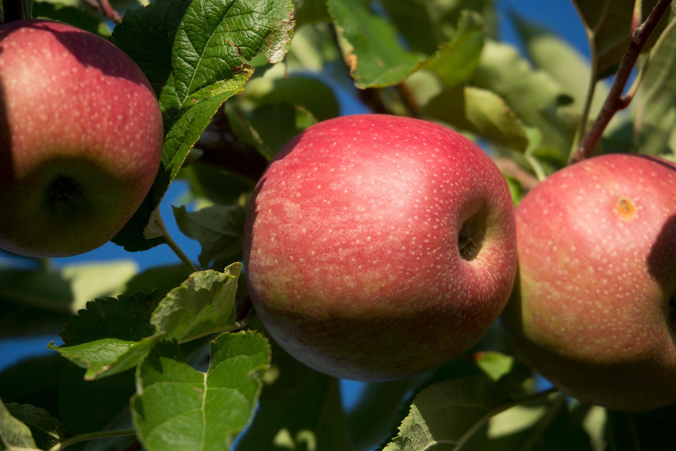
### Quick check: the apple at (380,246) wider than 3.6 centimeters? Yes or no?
yes

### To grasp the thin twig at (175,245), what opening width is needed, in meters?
approximately 0.002 meters

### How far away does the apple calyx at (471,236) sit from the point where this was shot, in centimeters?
approximately 25.7 centimeters

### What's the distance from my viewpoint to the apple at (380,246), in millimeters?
approximately 224 millimeters

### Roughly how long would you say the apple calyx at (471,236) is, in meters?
approximately 0.015 meters

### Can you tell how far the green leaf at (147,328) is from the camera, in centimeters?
approximately 23.0 centimeters

